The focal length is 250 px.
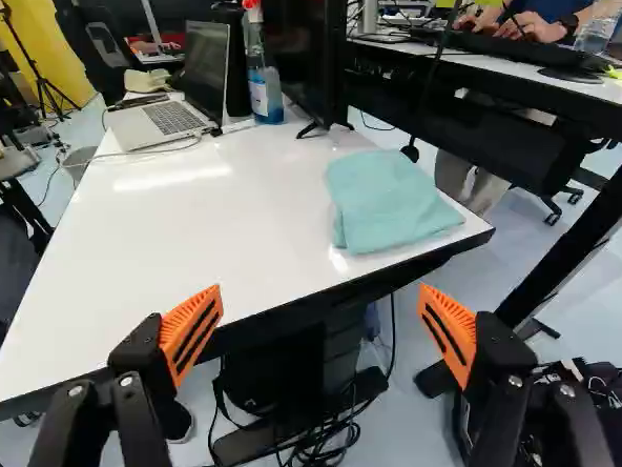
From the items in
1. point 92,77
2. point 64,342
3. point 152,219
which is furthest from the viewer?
point 92,77

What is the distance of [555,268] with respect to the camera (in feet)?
1.72

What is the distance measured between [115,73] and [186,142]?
1.22 metres

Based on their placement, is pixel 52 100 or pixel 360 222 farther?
pixel 52 100

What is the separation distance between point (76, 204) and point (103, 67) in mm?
1383

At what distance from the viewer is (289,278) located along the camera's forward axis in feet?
0.95

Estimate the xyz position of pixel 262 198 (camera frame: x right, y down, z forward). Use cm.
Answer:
(-8.0, -5.8, 41.4)

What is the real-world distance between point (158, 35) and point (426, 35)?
2.16 meters

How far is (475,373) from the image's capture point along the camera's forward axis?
0.365 ft

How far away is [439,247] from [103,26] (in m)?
1.78

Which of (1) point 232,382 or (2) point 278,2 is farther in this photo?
(1) point 232,382

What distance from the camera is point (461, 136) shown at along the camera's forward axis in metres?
0.51

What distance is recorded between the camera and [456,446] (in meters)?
0.76

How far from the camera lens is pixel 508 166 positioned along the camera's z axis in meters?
0.45

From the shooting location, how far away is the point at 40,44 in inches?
117.78

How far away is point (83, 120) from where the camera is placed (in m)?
3.12

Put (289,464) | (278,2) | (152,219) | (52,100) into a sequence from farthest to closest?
(52,100) > (289,464) > (278,2) > (152,219)

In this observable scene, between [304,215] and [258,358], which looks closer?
[304,215]

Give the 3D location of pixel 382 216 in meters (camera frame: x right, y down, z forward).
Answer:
(0.097, -0.023, 0.337)

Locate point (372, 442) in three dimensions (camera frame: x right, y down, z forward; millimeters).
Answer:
(195, 664, 778)

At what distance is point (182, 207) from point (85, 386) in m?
0.32

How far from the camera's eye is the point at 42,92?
307.7 centimetres

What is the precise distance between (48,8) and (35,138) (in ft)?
6.28
